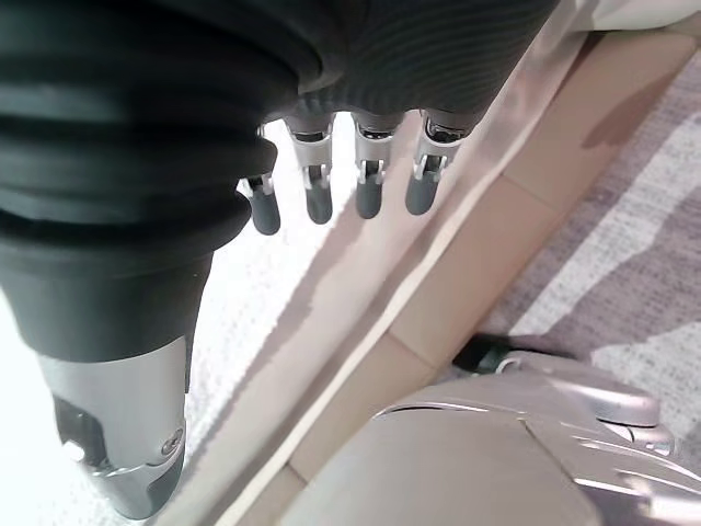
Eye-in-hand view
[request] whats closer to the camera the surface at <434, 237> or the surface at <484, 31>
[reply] The nearer one is the surface at <484, 31>.
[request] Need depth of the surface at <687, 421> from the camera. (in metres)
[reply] 0.403 meters or so.
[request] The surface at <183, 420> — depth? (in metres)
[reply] Looks like 0.081 meters.
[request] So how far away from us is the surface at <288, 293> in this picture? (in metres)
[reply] Looks like 0.281 meters.
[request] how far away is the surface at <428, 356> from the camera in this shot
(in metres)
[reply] About 0.365 meters.
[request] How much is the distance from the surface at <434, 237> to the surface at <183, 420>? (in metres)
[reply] The distance is about 0.312 meters.
